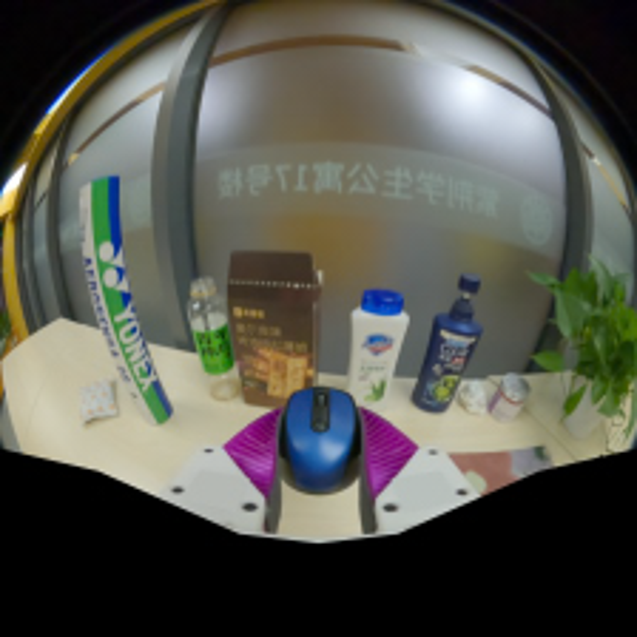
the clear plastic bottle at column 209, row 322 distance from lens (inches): 13
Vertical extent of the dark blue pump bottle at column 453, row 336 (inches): 9
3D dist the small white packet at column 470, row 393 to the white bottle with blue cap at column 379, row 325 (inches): 10
